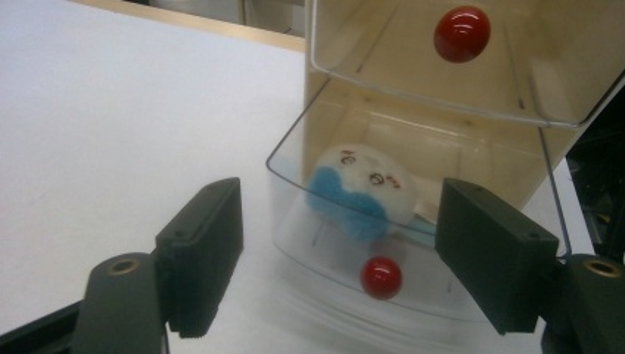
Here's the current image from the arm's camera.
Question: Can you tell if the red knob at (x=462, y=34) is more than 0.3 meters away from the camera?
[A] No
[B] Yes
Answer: [A] No

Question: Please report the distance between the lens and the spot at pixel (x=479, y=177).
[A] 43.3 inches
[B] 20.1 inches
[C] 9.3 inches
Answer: [C] 9.3 inches

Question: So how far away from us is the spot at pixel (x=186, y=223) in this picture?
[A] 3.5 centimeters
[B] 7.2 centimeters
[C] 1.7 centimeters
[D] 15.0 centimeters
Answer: [B] 7.2 centimeters

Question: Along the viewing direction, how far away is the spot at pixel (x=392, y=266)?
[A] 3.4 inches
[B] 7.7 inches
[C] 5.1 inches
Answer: [C] 5.1 inches

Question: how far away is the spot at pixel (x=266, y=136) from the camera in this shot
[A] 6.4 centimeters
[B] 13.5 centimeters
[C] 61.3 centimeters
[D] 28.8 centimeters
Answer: [D] 28.8 centimeters

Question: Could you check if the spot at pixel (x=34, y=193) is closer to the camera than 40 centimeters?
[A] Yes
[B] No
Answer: [A] Yes

